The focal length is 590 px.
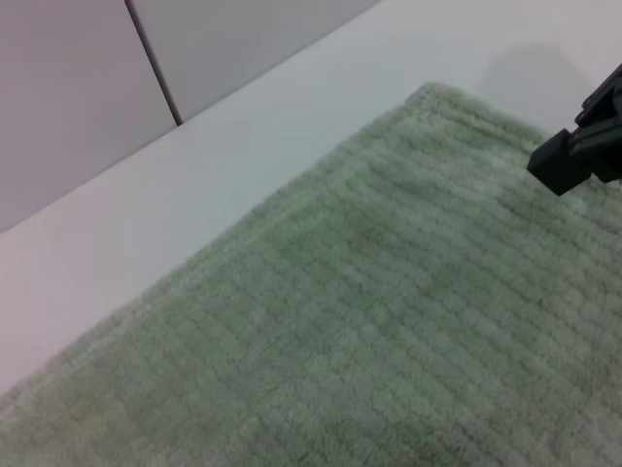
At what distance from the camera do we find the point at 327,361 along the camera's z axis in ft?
0.814

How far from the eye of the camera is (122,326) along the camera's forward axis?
10.90 inches

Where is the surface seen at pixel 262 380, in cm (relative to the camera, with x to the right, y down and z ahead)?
(-1.7, 6.0, 24.6)

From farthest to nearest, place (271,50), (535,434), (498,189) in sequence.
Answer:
1. (271,50)
2. (498,189)
3. (535,434)

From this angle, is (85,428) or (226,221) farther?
(226,221)

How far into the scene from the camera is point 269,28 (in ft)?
1.258

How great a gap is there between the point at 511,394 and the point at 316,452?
3.07 inches

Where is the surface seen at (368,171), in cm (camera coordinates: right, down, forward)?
(3.4, -3.4, 31.4)

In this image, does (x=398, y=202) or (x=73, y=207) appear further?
(x=73, y=207)

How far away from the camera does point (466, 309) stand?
255mm

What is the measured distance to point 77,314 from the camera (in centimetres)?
29.1

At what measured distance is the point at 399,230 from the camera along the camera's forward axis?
0.287 m

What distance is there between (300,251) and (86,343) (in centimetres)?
10.8

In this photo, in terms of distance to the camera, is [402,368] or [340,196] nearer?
[402,368]

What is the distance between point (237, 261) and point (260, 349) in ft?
0.170

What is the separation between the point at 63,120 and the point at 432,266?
214mm

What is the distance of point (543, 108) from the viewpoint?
1.088ft

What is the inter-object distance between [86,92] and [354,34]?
0.186 meters

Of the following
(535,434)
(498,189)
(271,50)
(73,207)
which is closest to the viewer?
(535,434)

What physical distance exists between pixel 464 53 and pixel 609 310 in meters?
0.198

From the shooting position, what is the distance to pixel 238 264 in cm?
28.8

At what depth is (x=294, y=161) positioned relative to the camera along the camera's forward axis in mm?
338

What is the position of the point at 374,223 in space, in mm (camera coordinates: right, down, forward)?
(35, -6, 292)
